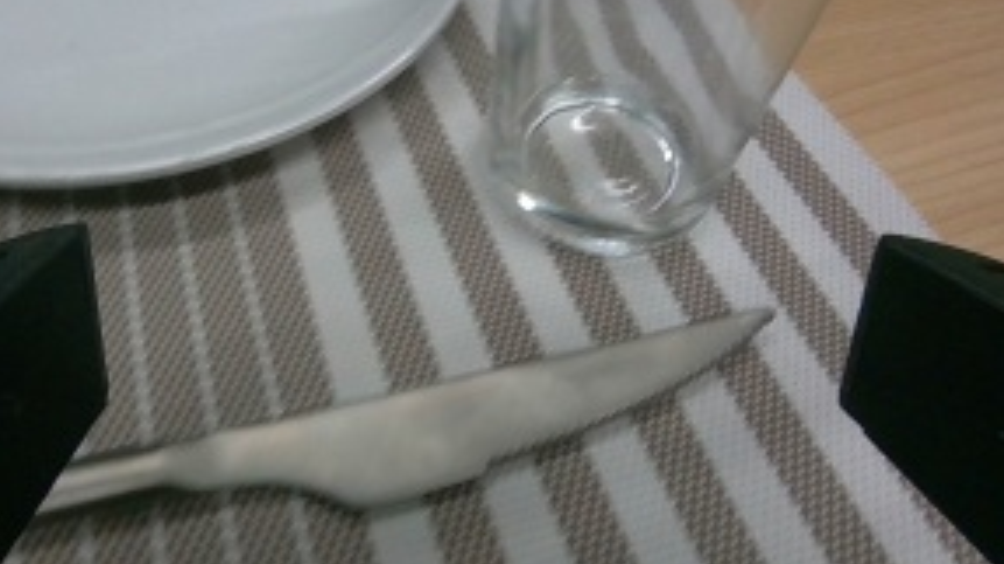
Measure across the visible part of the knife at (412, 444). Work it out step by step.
True span ≈ 1.9 cm
Opposite edges: (401, 394), (424, 494)
Apparent span = sqrt((424 - 401)^2 + (494 - 394)^2) = 103 px
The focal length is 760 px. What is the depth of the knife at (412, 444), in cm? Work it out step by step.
Distance from the camera = focal length * true span / apparent span = 760 * 1.9 / 103 = 14.0 cm
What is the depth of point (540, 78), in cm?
14.8
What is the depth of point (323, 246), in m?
0.18
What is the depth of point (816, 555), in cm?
14.0
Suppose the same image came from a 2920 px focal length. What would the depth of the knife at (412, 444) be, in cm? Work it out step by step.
Distance from the camera = focal length * true span / apparent span = 2920 * 1.9 / 103 = 53.9 cm
